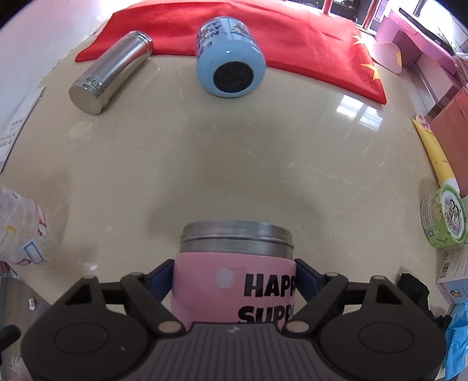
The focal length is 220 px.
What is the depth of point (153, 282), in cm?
10.4
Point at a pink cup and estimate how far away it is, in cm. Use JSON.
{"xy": [234, 270], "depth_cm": 10.2}
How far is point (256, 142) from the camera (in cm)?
23.2
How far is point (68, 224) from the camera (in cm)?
19.6
